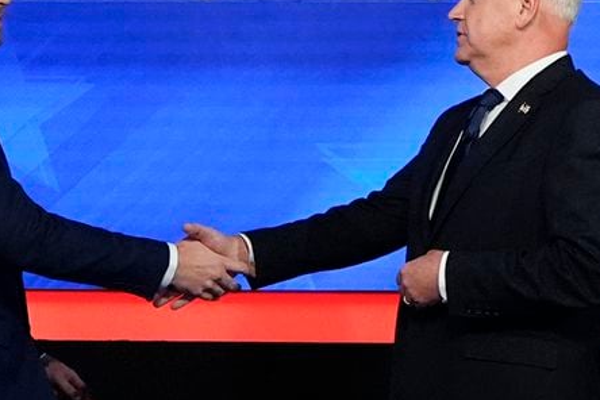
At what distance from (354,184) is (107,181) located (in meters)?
0.89

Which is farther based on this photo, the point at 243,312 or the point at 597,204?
the point at 243,312

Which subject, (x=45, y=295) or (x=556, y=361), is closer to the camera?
(x=556, y=361)

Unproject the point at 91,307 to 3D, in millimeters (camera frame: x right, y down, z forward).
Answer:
(-712, 367, 11164)

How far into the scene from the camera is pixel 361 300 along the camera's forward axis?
11344mm

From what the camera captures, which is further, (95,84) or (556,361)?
(95,84)

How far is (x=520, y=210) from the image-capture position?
4912 millimetres

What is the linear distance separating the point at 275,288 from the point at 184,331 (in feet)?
2.23

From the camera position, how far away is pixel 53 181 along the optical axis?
1167 centimetres

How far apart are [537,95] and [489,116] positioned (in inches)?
5.6

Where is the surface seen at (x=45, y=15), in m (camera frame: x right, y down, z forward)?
(-0.90, -0.65, 11.55)

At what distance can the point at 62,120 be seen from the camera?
1174 centimetres

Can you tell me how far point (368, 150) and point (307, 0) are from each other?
619 millimetres

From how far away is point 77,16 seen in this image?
11.5m

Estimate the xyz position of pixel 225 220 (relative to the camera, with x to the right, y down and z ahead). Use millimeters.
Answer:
(-269, 75, 11736)

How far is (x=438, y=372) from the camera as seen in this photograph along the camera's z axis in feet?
16.4

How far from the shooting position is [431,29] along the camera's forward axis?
1158cm

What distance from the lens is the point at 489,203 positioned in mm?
4957

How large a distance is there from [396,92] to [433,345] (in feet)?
21.9

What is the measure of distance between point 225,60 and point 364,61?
1.62 feet

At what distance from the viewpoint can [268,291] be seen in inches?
449
